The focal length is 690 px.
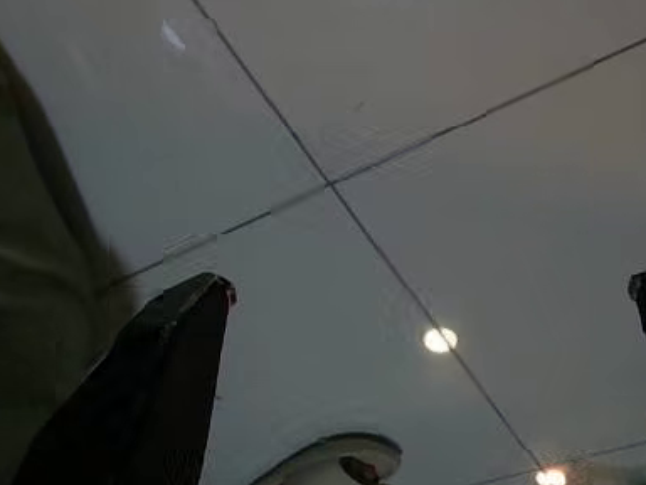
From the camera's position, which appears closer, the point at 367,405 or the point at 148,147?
the point at 148,147

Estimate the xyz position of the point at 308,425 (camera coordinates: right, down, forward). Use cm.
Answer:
(-1.7, 25.7, 97.5)

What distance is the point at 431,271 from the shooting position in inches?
30.31

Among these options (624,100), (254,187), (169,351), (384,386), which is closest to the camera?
(169,351)

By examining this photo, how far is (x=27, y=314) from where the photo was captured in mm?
647

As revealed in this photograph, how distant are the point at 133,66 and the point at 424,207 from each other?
31.9 cm

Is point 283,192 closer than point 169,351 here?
No

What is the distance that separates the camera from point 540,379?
87.8cm

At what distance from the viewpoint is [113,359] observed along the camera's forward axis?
0.087 m

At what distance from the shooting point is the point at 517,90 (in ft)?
1.994

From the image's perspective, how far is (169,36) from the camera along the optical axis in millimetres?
606

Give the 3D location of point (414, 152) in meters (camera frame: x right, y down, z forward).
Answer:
(0.093, -0.090, 0.665)

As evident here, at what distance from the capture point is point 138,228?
0.759 metres

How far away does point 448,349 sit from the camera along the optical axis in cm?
85.4

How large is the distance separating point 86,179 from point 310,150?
237 millimetres

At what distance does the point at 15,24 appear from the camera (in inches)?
24.03

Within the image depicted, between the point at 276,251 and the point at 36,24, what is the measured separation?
1.075 feet

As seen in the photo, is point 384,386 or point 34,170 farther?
point 384,386

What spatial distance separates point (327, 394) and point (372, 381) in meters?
0.068

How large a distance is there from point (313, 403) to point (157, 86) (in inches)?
19.48

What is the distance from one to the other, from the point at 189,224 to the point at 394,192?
0.746 feet

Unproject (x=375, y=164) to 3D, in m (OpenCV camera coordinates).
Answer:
(0.055, -0.080, 0.679)

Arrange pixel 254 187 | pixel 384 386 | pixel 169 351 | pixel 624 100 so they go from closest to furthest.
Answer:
1. pixel 169 351
2. pixel 624 100
3. pixel 254 187
4. pixel 384 386
